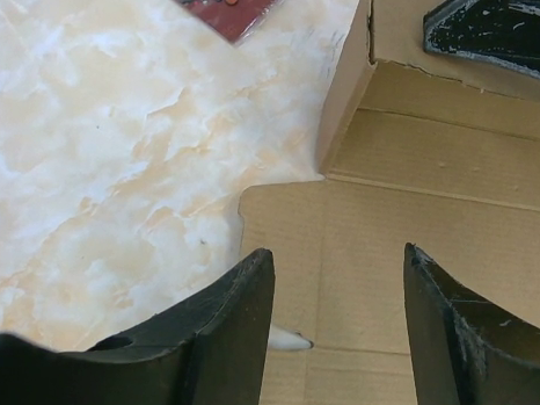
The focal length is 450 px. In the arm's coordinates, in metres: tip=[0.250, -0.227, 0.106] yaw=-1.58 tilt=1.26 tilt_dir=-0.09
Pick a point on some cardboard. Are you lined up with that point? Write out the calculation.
Cardboard: at (481, 164)
Where the gripper would land if lowered straight down: (297, 301)
Offset right in the image ≈ 0.112 m
Offset up in the image ≈ 0.088 m
Image right, in the arm's axes = (cos(yaw), sin(yaw)) = (cos(-1.58), sin(-1.58)) = (-0.009, -1.000)
Image up, in the arm's axes = (-sin(yaw), cos(yaw)) = (1.000, -0.009)
Move = offset right × image right + offset up × image up = 0.112 × (-0.009, -1.000) + 0.088 × (1.000, -0.009) = (0.087, -0.113) m
Goal = tip + move = (0.250, -0.227) + (0.087, -0.113) = (0.337, -0.340) m
Distance to move = √(0.087² + (-0.113)²) = 0.143 m
Lined up (within 0.02 m)? 0.143 ≥ 0.02, so no
